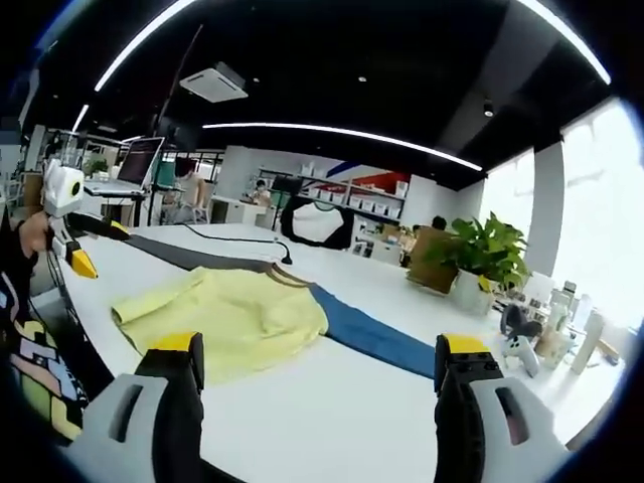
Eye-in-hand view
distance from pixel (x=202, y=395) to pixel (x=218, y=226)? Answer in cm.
The distance is about 98.1 cm.
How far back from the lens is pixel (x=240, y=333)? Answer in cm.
About 26.0 cm from the camera.
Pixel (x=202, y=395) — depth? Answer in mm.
The camera is 138 mm from pixel (x=202, y=395).
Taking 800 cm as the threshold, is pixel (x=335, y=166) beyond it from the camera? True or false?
False
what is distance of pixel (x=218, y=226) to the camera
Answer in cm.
Around 100.3 cm.
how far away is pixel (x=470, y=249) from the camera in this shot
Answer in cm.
It's about 59.8 cm away.
